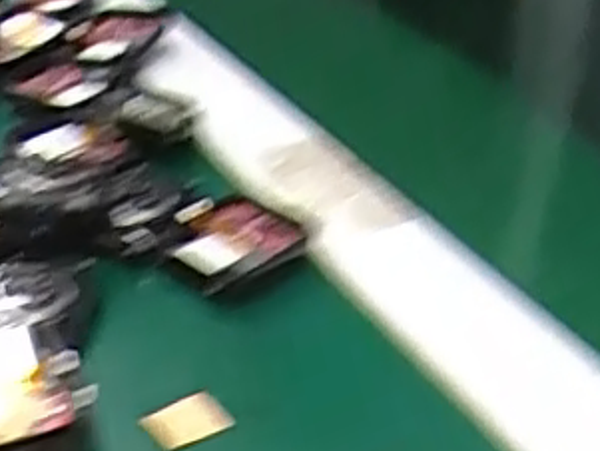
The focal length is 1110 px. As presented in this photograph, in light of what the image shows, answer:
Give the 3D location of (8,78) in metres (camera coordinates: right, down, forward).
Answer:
(-0.118, -0.059, 0.446)

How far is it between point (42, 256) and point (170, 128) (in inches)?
3.65

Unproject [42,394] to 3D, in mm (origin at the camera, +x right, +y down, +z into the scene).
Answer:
(-65, 42, 276)

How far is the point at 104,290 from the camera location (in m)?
0.34

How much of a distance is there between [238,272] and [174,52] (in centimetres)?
16.6

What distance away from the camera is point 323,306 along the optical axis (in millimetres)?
322

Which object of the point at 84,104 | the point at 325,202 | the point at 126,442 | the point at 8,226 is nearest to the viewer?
the point at 126,442

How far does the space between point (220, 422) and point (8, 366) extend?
0.06 meters

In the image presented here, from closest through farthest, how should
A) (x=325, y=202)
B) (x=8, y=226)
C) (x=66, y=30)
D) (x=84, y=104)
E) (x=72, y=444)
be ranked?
(x=72, y=444), (x=8, y=226), (x=325, y=202), (x=84, y=104), (x=66, y=30)

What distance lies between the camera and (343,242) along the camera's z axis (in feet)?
1.18

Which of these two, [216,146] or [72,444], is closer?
[72,444]

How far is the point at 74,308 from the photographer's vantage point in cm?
32.2

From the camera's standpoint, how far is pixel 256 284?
1.117 feet

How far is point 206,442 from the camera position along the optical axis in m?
0.29

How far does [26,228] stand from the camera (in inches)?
13.38

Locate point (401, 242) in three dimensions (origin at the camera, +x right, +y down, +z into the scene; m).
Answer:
(0.034, 0.006, 0.370)

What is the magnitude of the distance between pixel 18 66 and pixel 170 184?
11.4 centimetres

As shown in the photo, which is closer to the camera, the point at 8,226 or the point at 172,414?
the point at 172,414

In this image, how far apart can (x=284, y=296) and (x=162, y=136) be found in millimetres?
95

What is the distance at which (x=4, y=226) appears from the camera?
34.0 cm

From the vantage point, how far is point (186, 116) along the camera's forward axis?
420 mm
